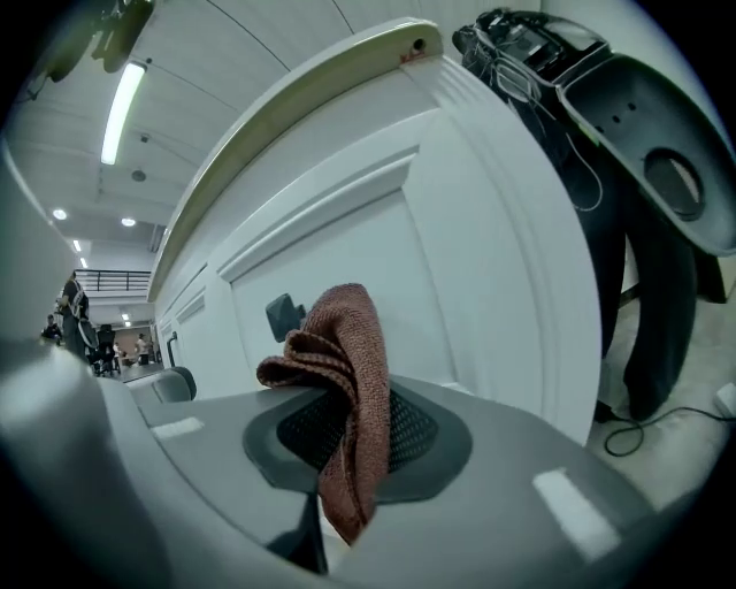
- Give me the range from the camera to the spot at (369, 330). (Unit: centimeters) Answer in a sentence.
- The spot at (369, 330) has a depth from the camera of 8.0 cm.
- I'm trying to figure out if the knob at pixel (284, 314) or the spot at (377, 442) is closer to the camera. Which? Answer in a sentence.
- The knob at pixel (284, 314) and the spot at (377, 442) differ in depth, and the closer of them is the spot at (377, 442).
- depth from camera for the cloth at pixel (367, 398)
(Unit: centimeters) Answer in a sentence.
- In camera coordinates, the cloth at pixel (367, 398) has a depth of 7.4 cm.
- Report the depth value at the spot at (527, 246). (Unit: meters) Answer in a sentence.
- The distance between the lens and the spot at (527, 246) is 0.073 m.
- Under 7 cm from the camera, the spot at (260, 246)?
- no
